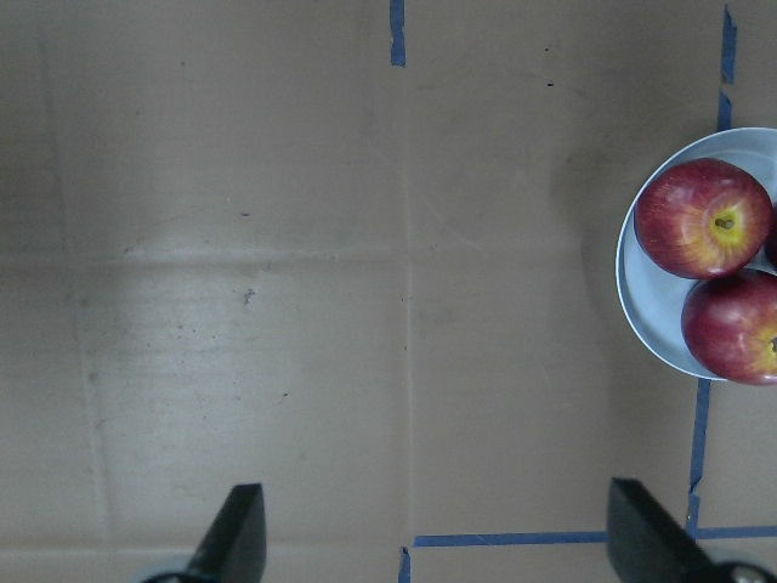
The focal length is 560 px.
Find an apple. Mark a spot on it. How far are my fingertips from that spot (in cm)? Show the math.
Where the fingertips would meet: pixel (433, 498), depth ≈ 16.0 cm
Apple: pixel (702, 218), depth ≈ 34.6 cm
Ahead = object depth − fingertip depth = 34.6 − 16.0 = 18.6 cm
Right of the fingertips ≈ 17.8 cm
Down from the fingertips ≈ -10.3 cm
Straight-line distance = √(ahead² + right² + down²) = √(18.6² + 17.8² + (-10.3)²) = 27.7 cm
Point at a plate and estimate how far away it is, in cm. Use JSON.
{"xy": [651, 294], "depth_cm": 41.5}
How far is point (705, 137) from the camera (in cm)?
38.5
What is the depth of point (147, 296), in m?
0.42
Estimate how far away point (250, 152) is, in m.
0.40
